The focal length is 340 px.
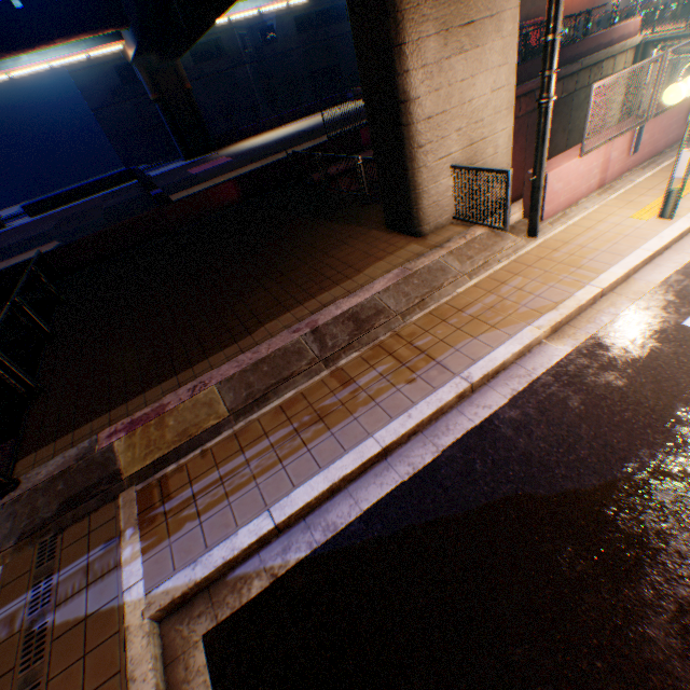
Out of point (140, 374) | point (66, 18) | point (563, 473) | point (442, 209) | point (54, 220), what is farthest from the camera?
point (54, 220)

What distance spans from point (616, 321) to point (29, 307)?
38.7 feet

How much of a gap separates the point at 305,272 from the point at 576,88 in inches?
935

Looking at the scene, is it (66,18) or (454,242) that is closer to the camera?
(454,242)

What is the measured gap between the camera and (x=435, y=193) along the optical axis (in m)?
7.42

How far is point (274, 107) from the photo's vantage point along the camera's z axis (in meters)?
43.9

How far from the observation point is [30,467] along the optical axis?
206 inches

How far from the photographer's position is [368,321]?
6.06 meters

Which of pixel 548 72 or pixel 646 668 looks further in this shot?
pixel 548 72

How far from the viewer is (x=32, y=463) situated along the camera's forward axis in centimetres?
530

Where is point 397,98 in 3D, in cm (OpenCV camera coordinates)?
(95, -449, 629)

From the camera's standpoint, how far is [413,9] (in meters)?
5.55

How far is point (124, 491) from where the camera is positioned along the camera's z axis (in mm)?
4688

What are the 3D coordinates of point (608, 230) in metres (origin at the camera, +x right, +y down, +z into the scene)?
(5.03, -2.19, 6.58)

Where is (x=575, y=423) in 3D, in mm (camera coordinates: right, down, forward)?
(2721, 924, 4078)

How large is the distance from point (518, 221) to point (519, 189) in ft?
58.3

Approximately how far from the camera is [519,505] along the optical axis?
3.56 metres

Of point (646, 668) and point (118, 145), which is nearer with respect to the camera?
point (646, 668)

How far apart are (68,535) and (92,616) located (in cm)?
127

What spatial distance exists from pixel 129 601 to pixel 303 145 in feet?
78.2

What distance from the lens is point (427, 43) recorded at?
233 inches

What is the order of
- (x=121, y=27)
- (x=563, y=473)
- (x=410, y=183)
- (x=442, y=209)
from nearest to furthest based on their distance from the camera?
(x=563, y=473)
(x=410, y=183)
(x=442, y=209)
(x=121, y=27)

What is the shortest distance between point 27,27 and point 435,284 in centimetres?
2416
